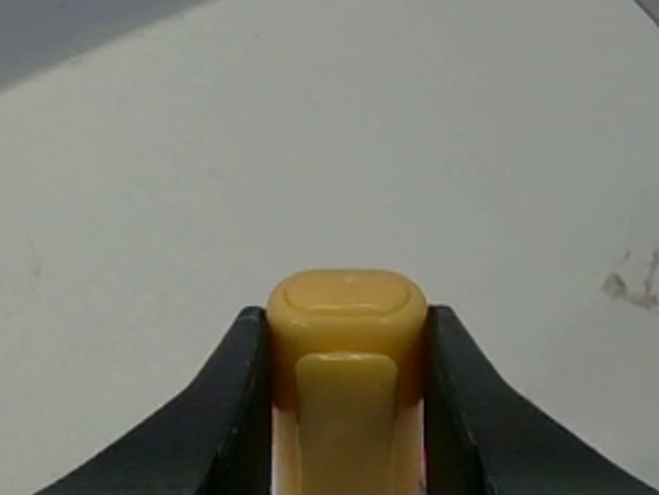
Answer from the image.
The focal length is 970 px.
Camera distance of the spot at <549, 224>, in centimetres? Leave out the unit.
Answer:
43.4
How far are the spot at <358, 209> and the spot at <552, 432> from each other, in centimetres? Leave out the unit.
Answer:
35.4
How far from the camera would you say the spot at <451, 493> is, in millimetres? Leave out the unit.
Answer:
102
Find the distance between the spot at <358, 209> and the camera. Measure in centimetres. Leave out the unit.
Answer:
45.0
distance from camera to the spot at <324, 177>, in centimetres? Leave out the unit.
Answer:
46.1
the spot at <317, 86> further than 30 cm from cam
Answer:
Yes
